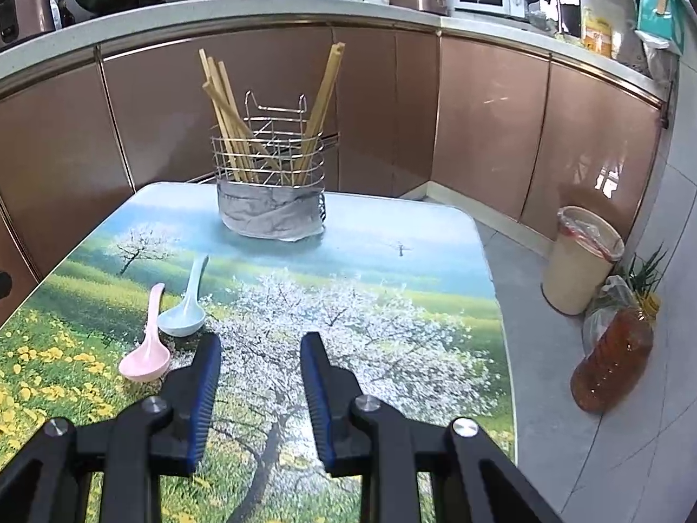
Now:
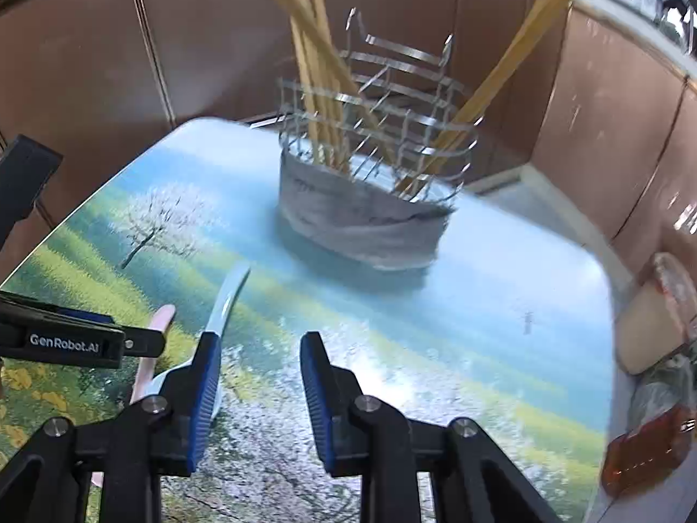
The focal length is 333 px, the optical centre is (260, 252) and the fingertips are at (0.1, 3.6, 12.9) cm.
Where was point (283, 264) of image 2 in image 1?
[229, 252]
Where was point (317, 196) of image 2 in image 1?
[242, 201]
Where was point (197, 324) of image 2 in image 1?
[180, 290]
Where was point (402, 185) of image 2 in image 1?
[286, 180]
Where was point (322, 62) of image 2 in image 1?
[233, 124]
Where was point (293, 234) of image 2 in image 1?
[232, 234]
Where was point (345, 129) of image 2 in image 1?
[250, 157]
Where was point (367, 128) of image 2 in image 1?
[262, 154]
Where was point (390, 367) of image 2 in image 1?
[306, 286]
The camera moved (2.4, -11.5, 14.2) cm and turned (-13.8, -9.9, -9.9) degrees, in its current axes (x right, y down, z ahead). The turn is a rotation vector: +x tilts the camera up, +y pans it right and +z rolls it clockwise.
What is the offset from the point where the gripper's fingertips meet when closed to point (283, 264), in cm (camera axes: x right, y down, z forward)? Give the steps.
In image 1: (229, 252)
Lens distortion: small
With the camera's turn undone = (229, 252) rotated by (13.8, 9.9, 9.9) degrees = (294, 170)
Shift in y = 170 - 264 = -94 px
Pixels from centre = 170 - 252 = -82 px
Depth = (focal length · move down - pixels from centre · move ahead) / shift = (333 · (-11.5) - (-82) · 14.2) / (-94) = (-3829.5 - (-1164.4)) / (-94) = -2665.1 / (-94) = 28.4 cm
Right of the camera = (x - centre x) · depth / focal length = (283 - 260) · 28.4 / 333 = 2.0 cm
Down from the camera = (y - centre y) · depth / focal length = (264 - 252) · 28.4 / 333 = 1.0 cm
Offset = (right, down, depth) - fingertips = (2.0, 1.0, 28.4) - (0.1, 3.6, 12.9) = (1.9, -2.6, 15.5) cm
Would the fingertips close on that exact spot? no
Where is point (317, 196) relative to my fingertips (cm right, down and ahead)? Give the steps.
In image 1: (242, 201)
Lens distortion: small
With the camera's turn undone = (242, 201) rotated by (13.8, 9.9, 9.9) degrees = (318, 116)
Shift in y = 116 - 196 = -80 px
Pixels from centre = 116 - 252 = -136 px
Depth = (focal length · move down - pixels from centre · move ahead) / shift = (333 · (-11.5) - (-136) · 14.2) / (-80) = (-3829.5 - (-1931.2)) / (-80) = -1898.3 / (-80) = 23.7 cm
Right of the camera ≈ 4.2 cm
Down from the camera ≈ -4.1 cm
Offset = (right, down, depth) - fingertips = (4.2, -4.1, 23.7) - (0.1, 3.6, 12.9) = (4.1, -7.7, 10.8) cm
Would the fingertips close on that exact spot? no
